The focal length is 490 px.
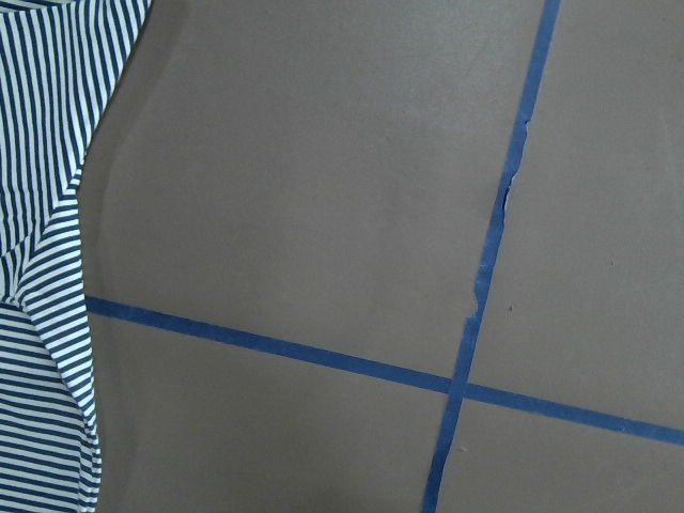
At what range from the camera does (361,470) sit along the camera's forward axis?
12.16 inches

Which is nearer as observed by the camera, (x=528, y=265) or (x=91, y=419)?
(x=91, y=419)

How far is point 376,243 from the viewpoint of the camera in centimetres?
31.0

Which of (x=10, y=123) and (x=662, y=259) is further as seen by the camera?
(x=662, y=259)

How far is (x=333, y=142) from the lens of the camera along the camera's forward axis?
30.9 centimetres

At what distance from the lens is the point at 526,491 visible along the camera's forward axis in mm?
316

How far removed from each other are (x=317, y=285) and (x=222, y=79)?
0.140 meters

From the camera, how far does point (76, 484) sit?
11.48 inches

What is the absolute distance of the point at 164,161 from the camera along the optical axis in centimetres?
30.2

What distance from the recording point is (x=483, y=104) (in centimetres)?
31.5

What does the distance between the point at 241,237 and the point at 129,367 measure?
0.338ft

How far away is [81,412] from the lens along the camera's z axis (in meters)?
0.287

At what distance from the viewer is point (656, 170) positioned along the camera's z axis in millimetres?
322

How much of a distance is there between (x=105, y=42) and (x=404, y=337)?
0.254 m

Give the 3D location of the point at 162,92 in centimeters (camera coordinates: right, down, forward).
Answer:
(-11.1, -10.0, 30.3)

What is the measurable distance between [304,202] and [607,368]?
0.731 feet

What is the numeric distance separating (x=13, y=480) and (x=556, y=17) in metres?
0.438

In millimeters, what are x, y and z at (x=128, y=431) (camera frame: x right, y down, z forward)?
(-130, 107, 300)

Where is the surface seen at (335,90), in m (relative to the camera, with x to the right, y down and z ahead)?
(-0.005, -0.103, 0.309)

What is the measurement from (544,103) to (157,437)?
0.321 m
